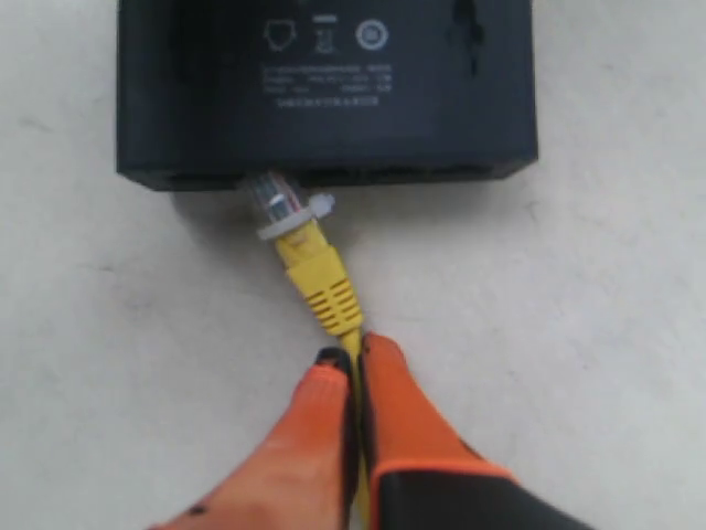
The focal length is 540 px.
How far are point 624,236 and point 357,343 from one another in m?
0.071

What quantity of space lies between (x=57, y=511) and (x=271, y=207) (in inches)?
3.58

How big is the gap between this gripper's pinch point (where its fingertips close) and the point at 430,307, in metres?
0.028

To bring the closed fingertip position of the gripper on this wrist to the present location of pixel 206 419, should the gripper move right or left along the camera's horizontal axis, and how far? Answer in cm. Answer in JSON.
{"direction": "left", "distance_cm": 3.6}

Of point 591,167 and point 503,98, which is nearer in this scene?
point 503,98

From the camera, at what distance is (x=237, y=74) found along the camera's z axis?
105mm

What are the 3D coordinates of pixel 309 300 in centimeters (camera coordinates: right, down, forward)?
(-0.9, 1.2, 11.5)

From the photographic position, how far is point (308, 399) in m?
0.093

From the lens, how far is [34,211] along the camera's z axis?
130mm

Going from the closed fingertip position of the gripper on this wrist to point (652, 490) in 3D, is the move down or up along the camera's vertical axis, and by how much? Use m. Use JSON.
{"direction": "down", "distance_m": 0.027}

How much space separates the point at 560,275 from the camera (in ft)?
0.437

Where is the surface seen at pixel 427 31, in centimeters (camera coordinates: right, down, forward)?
(1.5, -4.1, 10.6)

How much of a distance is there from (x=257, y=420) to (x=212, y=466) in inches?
0.60

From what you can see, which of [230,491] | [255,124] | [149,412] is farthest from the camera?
[149,412]

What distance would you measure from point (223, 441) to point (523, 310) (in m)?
0.079

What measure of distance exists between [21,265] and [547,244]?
12.6cm

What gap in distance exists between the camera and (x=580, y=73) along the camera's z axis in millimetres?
133

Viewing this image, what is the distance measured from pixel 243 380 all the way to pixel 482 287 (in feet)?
0.204

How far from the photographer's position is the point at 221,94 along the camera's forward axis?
0.105m

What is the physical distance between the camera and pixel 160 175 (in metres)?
0.109

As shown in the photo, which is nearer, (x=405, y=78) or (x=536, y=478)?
(x=405, y=78)

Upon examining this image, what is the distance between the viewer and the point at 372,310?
5.19 inches

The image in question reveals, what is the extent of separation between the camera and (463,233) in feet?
0.435

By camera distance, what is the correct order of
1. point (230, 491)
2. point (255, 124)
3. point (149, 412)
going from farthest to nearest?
point (149, 412), point (255, 124), point (230, 491)

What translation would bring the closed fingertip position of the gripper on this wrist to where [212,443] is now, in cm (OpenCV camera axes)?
(-3.5, 1.4, 1.1)

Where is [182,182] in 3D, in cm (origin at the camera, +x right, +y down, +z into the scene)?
(-3.6, -1.3, 11.7)

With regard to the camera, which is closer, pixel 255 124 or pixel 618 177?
pixel 255 124
